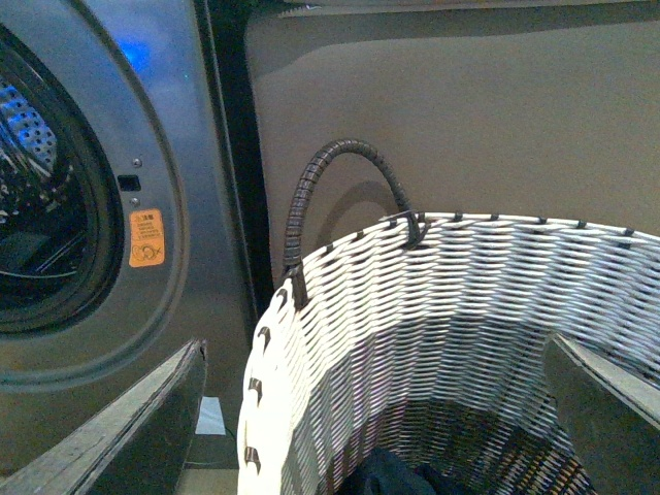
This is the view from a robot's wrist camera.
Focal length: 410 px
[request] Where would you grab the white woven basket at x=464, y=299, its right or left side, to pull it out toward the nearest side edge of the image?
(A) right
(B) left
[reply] (A) right
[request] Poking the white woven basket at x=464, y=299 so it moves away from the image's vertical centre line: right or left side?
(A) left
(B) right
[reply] (A) left
